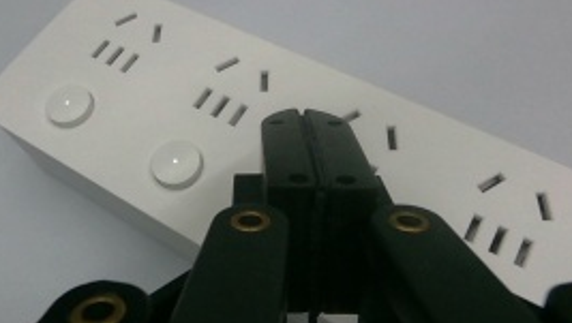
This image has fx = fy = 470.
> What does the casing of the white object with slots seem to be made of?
It seems to be made of white plastic.
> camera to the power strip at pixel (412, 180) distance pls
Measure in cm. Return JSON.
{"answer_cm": 12.6}
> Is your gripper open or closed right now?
Your gripper is closed, with its two fingers together.
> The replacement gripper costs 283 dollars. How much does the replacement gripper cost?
283 dollars
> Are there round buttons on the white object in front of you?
Yes, there are.
